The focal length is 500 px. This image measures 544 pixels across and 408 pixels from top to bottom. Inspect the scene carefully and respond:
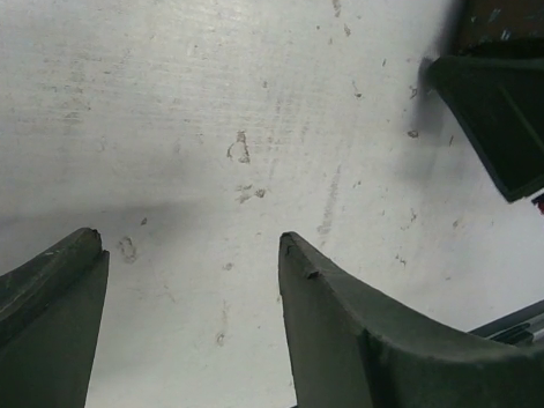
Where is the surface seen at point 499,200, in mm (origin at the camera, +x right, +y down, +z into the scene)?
(164, -3, 388)

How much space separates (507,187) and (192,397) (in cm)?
17.0

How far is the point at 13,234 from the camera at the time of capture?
0.487ft

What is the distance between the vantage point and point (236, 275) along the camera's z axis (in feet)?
0.730

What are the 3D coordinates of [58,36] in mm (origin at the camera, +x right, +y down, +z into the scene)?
(-63, -50, 140)

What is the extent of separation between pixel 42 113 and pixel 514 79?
0.657 feet

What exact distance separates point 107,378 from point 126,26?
5.22 inches

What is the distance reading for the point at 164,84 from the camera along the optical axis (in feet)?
0.555

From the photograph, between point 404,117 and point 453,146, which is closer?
point 404,117

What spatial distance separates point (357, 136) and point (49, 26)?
0.157m

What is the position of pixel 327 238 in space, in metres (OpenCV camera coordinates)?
(0.027, 0.017, 0.260)

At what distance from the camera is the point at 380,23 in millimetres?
237

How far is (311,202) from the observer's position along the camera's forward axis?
243mm

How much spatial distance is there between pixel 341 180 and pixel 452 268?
15.8 cm

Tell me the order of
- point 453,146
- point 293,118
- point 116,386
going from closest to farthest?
point 116,386 → point 293,118 → point 453,146

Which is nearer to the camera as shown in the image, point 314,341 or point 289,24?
point 314,341

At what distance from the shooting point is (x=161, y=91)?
0.169m

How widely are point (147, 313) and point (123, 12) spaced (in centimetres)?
11.3

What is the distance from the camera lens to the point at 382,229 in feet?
0.960

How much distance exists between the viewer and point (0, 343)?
0.238 ft

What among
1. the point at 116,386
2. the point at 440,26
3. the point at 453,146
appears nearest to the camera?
the point at 116,386

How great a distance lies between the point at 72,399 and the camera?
11.1 centimetres

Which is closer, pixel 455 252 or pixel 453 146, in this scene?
pixel 453 146
